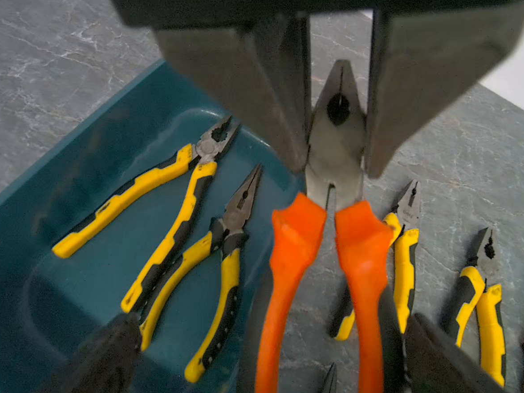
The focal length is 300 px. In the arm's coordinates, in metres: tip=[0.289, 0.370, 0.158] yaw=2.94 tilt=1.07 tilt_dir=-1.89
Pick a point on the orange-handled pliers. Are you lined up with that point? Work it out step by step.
Orange-handled pliers: at (257, 382)
Going straight down, the gripper lands at: (268, 333)
Offset right in the picture ≈ -0.004 m
Offset up in the picture ≈ -0.012 m
Picture right, in the arm's axes = (cos(yaw), sin(yaw)) = (cos(2.94), sin(2.94)) = (-0.980, 0.200)
Picture up, in the arm's axes = (-sin(yaw), cos(yaw)) = (-0.200, -0.980)
Move = offset right · picture right + offset up · picture up = -0.004 · (-0.980, 0.200) + (-0.012) · (-0.200, -0.980) = (0.006, 0.011) m
Target = tip + move = (0.289, 0.370) + (0.006, 0.011) = (0.295, 0.381) m
Distance to move = √(0.006² + 0.011²) = 0.013 m
Lined up (within 0.02 m)? 0.013 < 0.02, so yes
